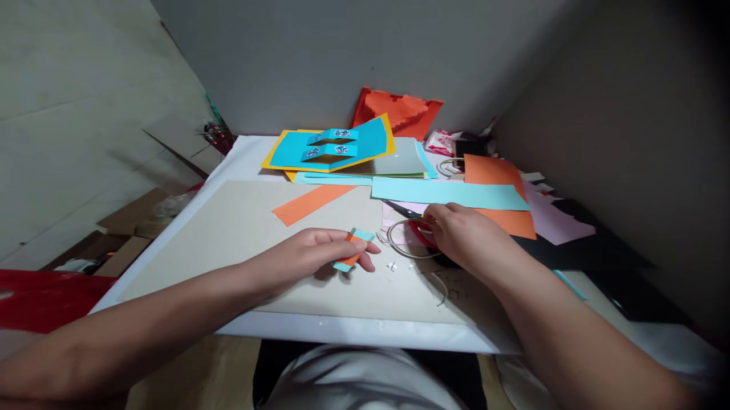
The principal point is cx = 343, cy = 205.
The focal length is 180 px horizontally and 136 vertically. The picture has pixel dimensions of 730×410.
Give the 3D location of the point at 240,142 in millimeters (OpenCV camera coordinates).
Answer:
(-306, -249, 529)

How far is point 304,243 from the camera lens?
175mm

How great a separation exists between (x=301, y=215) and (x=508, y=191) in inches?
15.68

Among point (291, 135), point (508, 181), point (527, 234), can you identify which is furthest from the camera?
point (291, 135)

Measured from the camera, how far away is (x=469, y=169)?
1.306 feet

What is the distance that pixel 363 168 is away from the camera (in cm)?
39.8

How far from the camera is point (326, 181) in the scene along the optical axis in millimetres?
370

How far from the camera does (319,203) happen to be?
327 mm

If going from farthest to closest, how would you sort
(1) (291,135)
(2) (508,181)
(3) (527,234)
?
(1) (291,135), (2) (508,181), (3) (527,234)

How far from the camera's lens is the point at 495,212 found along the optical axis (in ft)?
1.02

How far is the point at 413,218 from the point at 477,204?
0.13 meters

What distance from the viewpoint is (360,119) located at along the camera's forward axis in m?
0.48

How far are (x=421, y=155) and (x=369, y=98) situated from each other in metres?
0.22

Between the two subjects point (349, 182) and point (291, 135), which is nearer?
point (349, 182)

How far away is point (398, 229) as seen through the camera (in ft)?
0.95

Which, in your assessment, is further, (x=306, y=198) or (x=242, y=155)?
(x=242, y=155)

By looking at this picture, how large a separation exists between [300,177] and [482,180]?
38.1 cm

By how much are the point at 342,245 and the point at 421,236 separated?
173mm

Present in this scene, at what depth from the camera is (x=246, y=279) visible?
148 mm

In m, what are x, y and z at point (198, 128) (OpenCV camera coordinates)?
(-1.144, -0.809, 1.395)

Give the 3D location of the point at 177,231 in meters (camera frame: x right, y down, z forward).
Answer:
(-0.266, 0.056, 0.284)

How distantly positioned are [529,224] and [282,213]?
1.376 ft

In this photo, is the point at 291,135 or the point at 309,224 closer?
the point at 309,224
